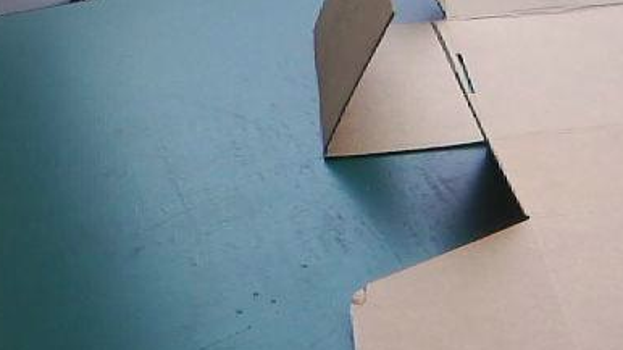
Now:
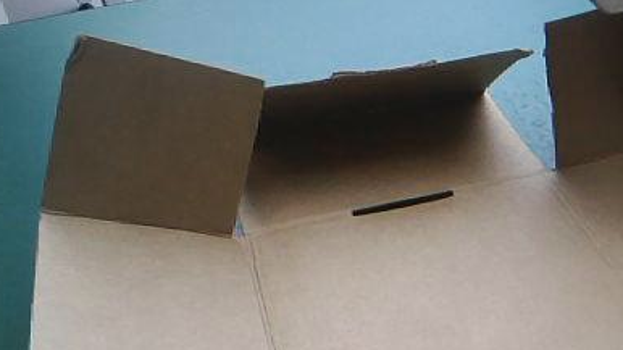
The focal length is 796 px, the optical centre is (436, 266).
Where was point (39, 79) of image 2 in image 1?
[33, 71]
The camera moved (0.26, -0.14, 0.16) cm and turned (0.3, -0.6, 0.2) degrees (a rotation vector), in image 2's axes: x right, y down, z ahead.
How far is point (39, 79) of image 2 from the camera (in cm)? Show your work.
In image 1: (33, 71)
Lens distortion: small
With the camera's turn undone = (33, 71) rotated by (-0.3, 0.6, -0.2) degrees = (43, 78)
Parallax in x = 43 - 39 = 4 px, too small to triangulate
Estimated depth ≈ 58.3 cm
